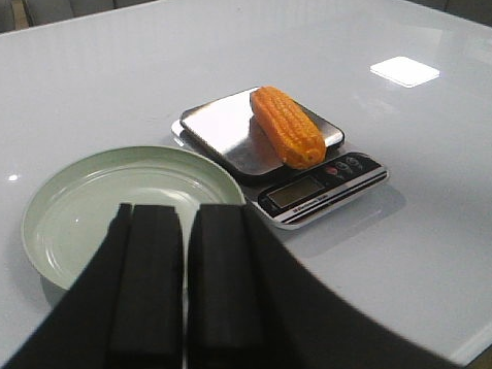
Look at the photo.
To pick up the corn, how wide is it across, in cm?
4.3
Guess how far the corn is from the lens. I need it in cm.
47.9
